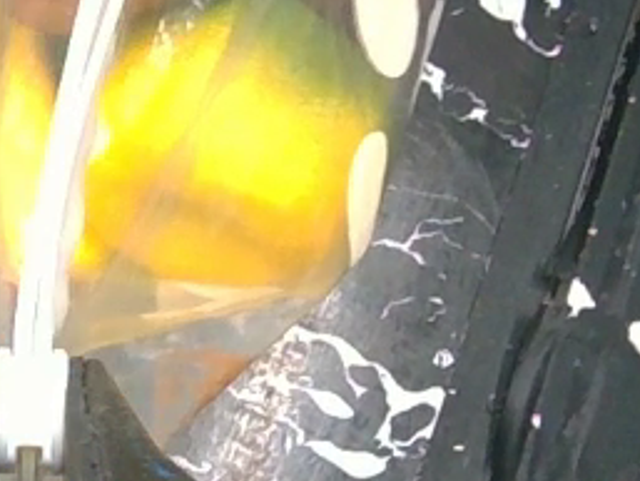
How much more remote from the camera is the spot at x=554, y=414 than the spot at x=1, y=419 in m? No need to be exact. Leave out the unit. 0.28
I'm wondering how far the spot at x=613, y=21 is from the spot at x=564, y=370. Answer in m. No need to be exact. Leave out the unit. 0.13
In the actual world, the spot at x=1, y=419 is how far from the spot at x=504, y=392 in m? No need to be exact. Leave out the unit. 0.29
